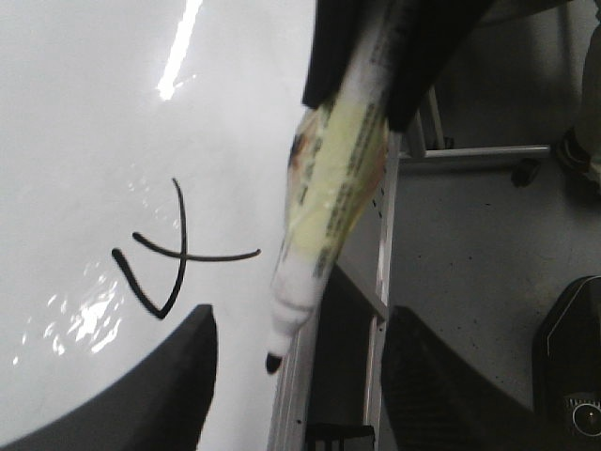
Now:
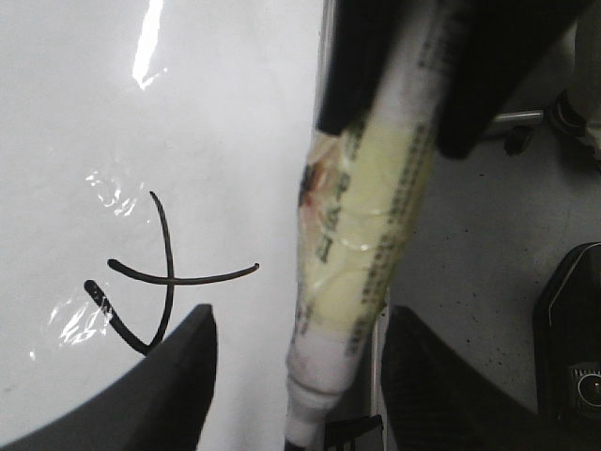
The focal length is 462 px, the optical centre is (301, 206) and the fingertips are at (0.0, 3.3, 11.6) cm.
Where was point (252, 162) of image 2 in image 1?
[261, 160]
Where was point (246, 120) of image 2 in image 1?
[259, 124]
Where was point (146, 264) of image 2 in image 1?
[164, 239]
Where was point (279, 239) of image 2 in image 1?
[279, 230]
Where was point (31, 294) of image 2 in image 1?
[67, 256]
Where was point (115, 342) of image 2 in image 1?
[133, 303]
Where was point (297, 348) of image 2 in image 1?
[279, 272]
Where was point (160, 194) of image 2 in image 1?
[180, 181]
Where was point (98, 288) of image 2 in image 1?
[122, 256]
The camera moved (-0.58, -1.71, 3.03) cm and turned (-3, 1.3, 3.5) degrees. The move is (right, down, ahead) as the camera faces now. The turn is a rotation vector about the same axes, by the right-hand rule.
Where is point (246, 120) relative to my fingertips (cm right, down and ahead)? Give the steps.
Same point in image 1: (259, 124)
Lens distortion: small
With the camera's turn undone = (259, 124) rotated by (3, -1.3, -3.5) degrees = (242, 102)
Shift in y = 102 − 120 = -18 px
Pixels from centre = 102 − 206 = -104 px
Depth = (focal length × move down − pixels from centre × move ahead) ÷ shift = (462 × (-1.71) − (-104) × 3.03) ÷ (-18) = (-790.02 − (-315.12)) ÷ (-18) = -474.9 ÷ (-18) = 26.4 cm
Right of the camera = (x − centre x) × depth ÷ focal length = (246 − 301) × 26.4 ÷ 462 = -3.1 cm
Down from the camera = (y − centre y) × depth ÷ focal length = (120 − 206) × 26.4 ÷ 462 = -4.9 cm
Offset = (right, down, depth) − fingertips = (-3.1, -4.9, 26.4) − (0.0, 3.3, 11.6) = (-3.1, -8.2, 14.8) cm
Between the fingers? no
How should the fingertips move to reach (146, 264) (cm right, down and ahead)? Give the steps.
Same point in image 1: (164, 239)
Lens distortion: small
With the camera's turn undone = (164, 239) rotated by (3, -1.3, -3.5) degrees = (154, 224)
Shift in y = 224 − 264 = -40 px
Pixels from centre = 224 − 206 = 18 px
Depth = (focal length × move down − pixels from centre × move ahead) ÷ shift = (462 × (-1.71) − 18 × 3.03) ÷ (-40) = (-790.02 − 54.54) ÷ (-40) = -844.56 ÷ (-40) = 21.1 cm
Right of the camera = (x − centre x) × depth ÷ focal length = (146 − 301) × 21.1 ÷ 462 = -7.1 cm
Down from the camera = (y − centre y) × depth ÷ focal length = (264 − 206) × 21.1 ÷ 462 = 2.6 cm
Offset = (right, down, depth) − fingertips = (-7.1, 2.6, 21.1) − (0.0, 3.3, 11.6) = (-7.1, -0.7, 9.5) cm
Between the fingers? no
